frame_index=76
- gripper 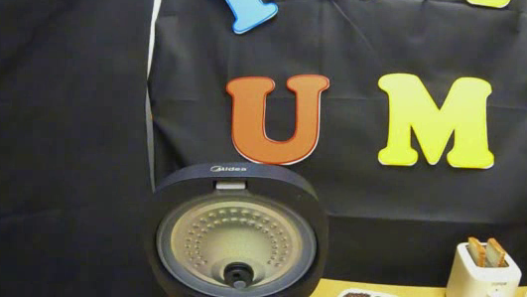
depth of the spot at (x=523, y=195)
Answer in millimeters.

662

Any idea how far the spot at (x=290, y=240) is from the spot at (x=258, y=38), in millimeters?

781

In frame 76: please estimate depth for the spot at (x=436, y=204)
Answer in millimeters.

769

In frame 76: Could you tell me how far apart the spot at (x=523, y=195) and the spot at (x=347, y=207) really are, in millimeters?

530

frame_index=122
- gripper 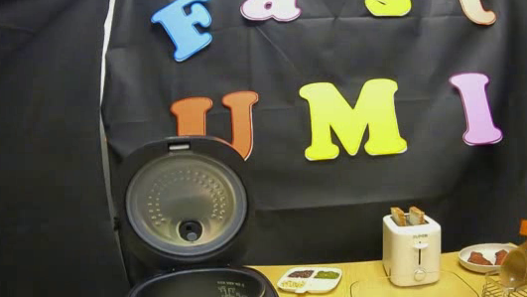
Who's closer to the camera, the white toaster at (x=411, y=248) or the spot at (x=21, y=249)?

white toaster at (x=411, y=248)

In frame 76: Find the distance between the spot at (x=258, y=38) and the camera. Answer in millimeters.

953

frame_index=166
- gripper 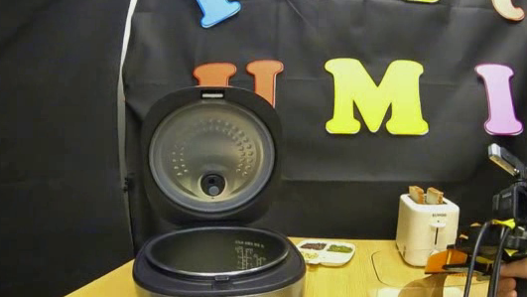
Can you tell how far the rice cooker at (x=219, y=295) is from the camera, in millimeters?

292

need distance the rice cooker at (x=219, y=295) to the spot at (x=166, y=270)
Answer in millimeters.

75

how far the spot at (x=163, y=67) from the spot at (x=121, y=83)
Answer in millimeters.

192

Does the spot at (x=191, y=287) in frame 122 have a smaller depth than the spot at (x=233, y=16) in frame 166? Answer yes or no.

yes

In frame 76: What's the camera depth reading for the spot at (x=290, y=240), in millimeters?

381

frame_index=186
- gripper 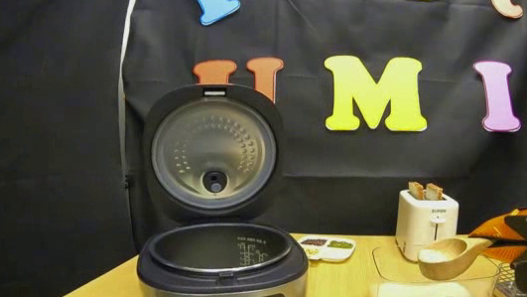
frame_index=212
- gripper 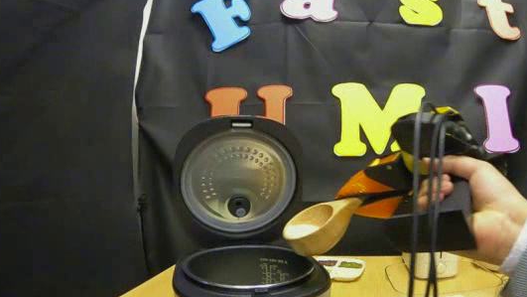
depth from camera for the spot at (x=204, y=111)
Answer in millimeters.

1143

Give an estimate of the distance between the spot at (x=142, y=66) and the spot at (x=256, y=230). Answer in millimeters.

995

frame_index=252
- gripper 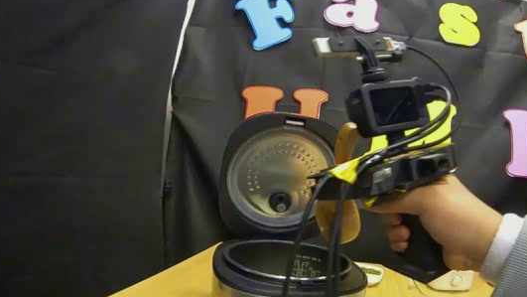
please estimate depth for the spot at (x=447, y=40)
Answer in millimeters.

1039

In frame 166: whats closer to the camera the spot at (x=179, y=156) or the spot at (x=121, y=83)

spot at (x=179, y=156)

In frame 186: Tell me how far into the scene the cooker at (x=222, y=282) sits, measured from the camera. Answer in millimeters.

310

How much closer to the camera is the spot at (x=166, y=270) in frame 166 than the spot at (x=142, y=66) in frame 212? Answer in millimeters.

881

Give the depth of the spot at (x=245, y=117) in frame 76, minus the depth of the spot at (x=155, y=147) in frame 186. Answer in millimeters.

464

